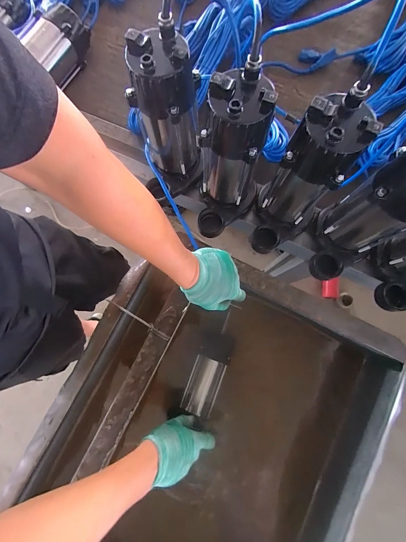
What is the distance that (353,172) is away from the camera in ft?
1.360

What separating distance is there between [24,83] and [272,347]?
2.018 feet

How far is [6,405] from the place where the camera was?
1.203 metres

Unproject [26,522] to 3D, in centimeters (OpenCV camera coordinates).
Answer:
(-19.2, 27.4, 24.8)

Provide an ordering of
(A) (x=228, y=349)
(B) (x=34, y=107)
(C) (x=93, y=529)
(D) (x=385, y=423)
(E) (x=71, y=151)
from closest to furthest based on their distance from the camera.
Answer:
(B) (x=34, y=107)
(E) (x=71, y=151)
(C) (x=93, y=529)
(D) (x=385, y=423)
(A) (x=228, y=349)

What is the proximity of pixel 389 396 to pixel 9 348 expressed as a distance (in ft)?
2.271

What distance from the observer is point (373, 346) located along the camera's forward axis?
1.490 ft

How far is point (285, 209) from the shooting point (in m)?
0.440

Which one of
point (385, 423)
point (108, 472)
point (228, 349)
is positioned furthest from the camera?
point (228, 349)

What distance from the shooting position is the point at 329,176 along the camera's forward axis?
30.3cm

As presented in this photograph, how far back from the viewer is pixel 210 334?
620mm

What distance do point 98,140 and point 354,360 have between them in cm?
69.7

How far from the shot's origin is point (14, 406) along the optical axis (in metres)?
1.212

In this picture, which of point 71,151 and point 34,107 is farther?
point 71,151

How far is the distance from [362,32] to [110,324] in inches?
36.32

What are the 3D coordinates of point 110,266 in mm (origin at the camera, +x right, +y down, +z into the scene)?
(-271, -15, 666)

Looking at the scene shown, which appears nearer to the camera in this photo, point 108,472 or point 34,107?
point 34,107

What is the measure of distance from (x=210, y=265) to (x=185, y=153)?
9.78 inches

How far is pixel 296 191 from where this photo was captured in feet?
1.384

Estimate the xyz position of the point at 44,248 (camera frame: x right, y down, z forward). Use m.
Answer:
(-0.313, -0.044, 0.451)

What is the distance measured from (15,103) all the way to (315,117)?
29.6 centimetres

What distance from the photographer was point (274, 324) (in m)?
0.589

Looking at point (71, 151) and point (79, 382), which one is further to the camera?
point (79, 382)
